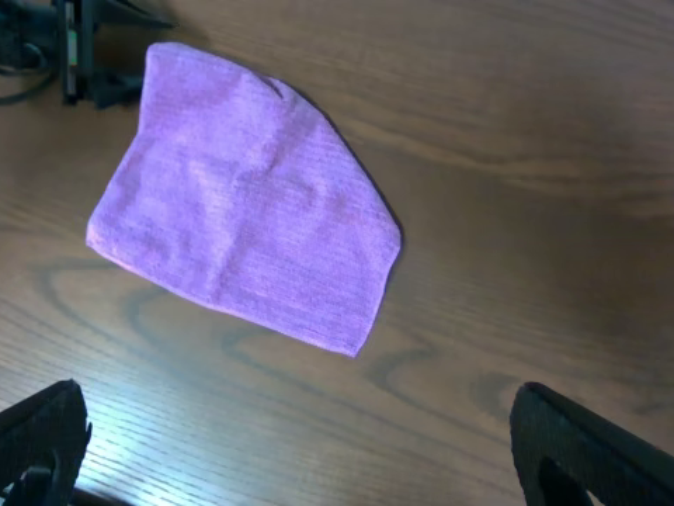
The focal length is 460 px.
The arm's lateral step to align the jaws with the cloth at pixel x=242, y=215 is 5 centimeters left.
Counting only the direction the gripper points, the cloth at pixel x=242, y=215 is ahead of the jaw tips by 34 centimeters.
